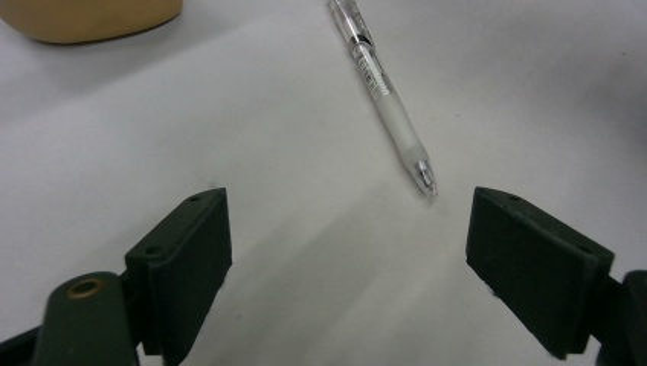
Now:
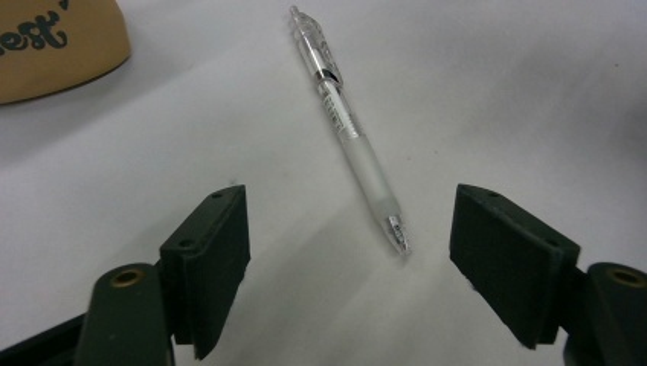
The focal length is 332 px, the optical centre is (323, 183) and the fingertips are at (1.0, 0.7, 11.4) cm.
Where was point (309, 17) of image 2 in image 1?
out of view
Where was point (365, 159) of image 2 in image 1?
[396, 112]
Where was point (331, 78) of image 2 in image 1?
[365, 42]
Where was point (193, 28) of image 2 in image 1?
out of view
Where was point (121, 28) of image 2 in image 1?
out of view
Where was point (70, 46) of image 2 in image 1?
out of view
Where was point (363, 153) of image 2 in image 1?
[394, 107]
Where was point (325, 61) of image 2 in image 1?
[360, 28]
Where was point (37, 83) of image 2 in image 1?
[103, 25]
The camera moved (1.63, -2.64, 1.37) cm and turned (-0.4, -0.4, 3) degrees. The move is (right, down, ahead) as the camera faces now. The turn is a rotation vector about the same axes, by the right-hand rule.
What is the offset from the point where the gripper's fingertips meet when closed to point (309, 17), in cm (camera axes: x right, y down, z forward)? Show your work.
Match in image 1: out of view, so can't triangulate
Estimated depth ≈ 18.5 cm
Right of the camera = (x − centre x) × depth ÷ focal length = (309 − 323) × 18.5 ÷ 332 = -0.8 cm
Down from the camera = (y − centre y) × depth ÷ focal length = (17 − 183) × 18.5 ÷ 332 = -9.2 cm
From the fingertips = (right, down, depth) − fingertips = (-0.8, -9.2, 18.5) − (1.0, 0.7, 11.4) = (-1.8, -9.9, 7.1) cm
Between the fingers? no
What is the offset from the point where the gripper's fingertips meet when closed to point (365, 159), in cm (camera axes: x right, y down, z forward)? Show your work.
Match in image 1: (396, 112)
Lens distortion: small
Corrected for the turn = (396, 112) rotated by (0.4, 0.4, -3) degrees = (395, 106)
Disparity in y = 106 − 159 = -53 px
Pixels from centre = 106 − 183 = -77 px
Depth = (focal length × move down − pixels from centre × move ahead) ÷ disparity = (332 × (-2.64) − (-77) × 1.37) ÷ (-53) = (-876.48 − (-105.49)) ÷ (-53) = -770.99 ÷ (-53) = 14.5 cm
Right of the camera = (x − centre x) × depth ÷ focal length = (365 − 323) × 14.5 ÷ 332 = 1.8 cm
Down from the camera = (y − centre y) × depth ÷ focal length = (159 − 183) × 14.5 ÷ 332 = -1.0 cm
From the fingertips = (right, down, depth) − fingertips = (1.8, -1.0, 14.5) − (1.0, 0.7, 11.4) = (0.8, -1.7, 3.1) cm
Between the fingers? no
